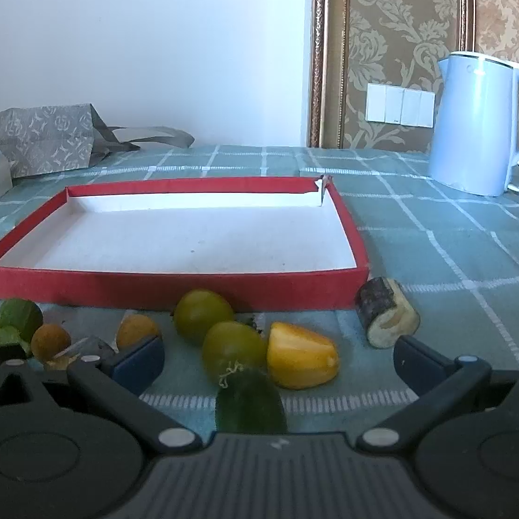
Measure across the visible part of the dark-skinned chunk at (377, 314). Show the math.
Physical size ≈ 3.3 cm
Edges: (361, 324), (407, 297)
Size in the image = √((407 − 361)² + (324 − 297)²) = 53 px
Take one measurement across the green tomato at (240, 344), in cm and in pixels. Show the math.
Physical size ≈ 3.4 cm
Edges: (202, 358), (263, 337)
Size in the image = √((263 − 202)² + (358 − 337)²) = 65 px
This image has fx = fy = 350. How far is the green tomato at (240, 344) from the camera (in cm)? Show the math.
Depth = focal length × physical size ÷ size in the image = 350 × 3.4 ÷ 65 = 18.3 cm
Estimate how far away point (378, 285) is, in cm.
21.3
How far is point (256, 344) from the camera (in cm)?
17.3
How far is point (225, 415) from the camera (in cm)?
13.3
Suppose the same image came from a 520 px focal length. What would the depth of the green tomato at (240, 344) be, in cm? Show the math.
Depth = focal length × physical size ÷ size in the image = 520 × 3.4 ÷ 65 = 27.2 cm
